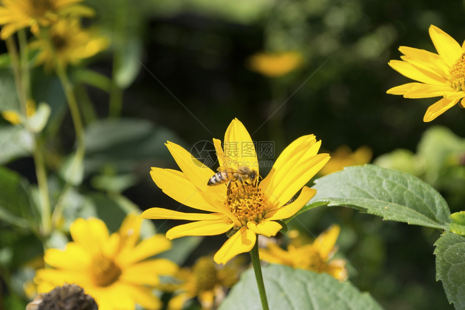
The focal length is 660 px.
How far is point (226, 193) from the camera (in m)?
0.233
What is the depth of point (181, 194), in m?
0.211
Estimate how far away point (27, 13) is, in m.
0.301
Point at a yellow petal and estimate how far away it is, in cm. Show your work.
Location: (176, 214)
Opposite edges: (140, 214), (220, 217)
Apparent span = √((220 − 140)² + (217 − 214)²) = 80 px
Real span ≈ 2.4 cm
Distance from the camera = focal length × real span ÷ apparent span = 660 × 2.4 ÷ 80 = 19.8 cm
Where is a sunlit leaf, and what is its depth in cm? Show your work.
Location: (385, 195)
Opposite edges: (316, 180), (450, 211)
Apparent span = √((450 − 316)² + (211 − 180)²) = 138 px
Real span ≈ 4.4 cm
Distance from the camera = focal length × real span ÷ apparent span = 660 × 4.4 ÷ 138 = 21.0 cm
